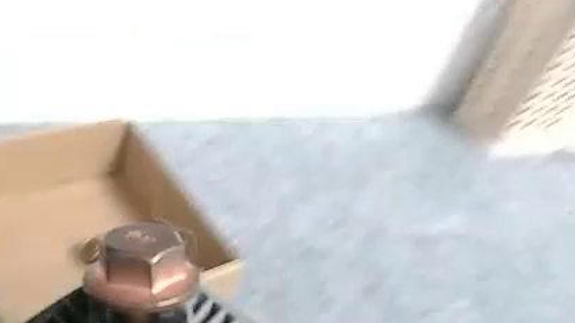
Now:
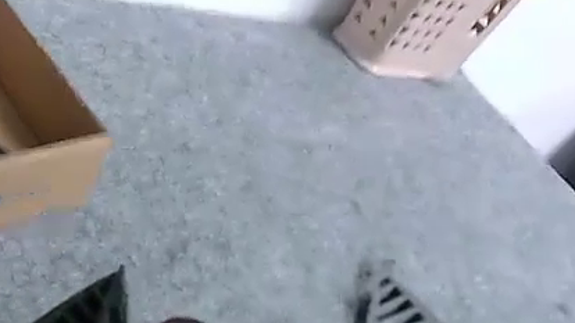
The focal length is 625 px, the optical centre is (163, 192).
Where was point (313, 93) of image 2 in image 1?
[433, 182]
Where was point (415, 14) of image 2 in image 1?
[534, 94]
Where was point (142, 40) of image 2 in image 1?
[265, 151]
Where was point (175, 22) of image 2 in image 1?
[293, 129]
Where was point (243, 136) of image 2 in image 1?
[364, 235]
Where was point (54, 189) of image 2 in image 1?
hidden
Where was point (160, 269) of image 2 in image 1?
out of view
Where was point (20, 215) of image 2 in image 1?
out of view
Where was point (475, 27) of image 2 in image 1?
out of view
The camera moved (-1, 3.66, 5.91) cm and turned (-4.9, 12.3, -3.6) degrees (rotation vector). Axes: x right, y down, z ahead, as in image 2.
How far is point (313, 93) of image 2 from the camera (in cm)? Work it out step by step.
Match in image 1: (433, 182)
Lens distortion: small
With the camera's turn undone = (433, 182) rotated by (4.9, -12.3, 3.6) degrees = (288, 142)
Parallax in y = 142 − 93 = 49 px
Pixels from centre = 142 − 192 = -50 px
Depth = (focal length × move down − pixels from centre × move ahead) / parallax = (625 × 3.66 − (-50) × 5.91) / 49 = (2287.5 − (-295.5)) / 49 = 2583 / 49 = 52.7 cm
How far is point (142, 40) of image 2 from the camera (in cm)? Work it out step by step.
Match in image 1: (265, 151)
Lens distortion: small
With the camera's turn undone = (265, 151) rotated by (4.9, -12.3, 3.6) degrees = (134, 100)
Parallax in y = 100 − 40 = 60 px
Pixels from centre = 100 − 192 = -92 px
Depth = (focal length × move down − pixels from centre × move ahead) / parallax = (625 × 3.66 − (-92) × 5.91) / 60 = (2287.5 − (-543.72)) / 60 = 2831.22 / 60 = 47.2 cm
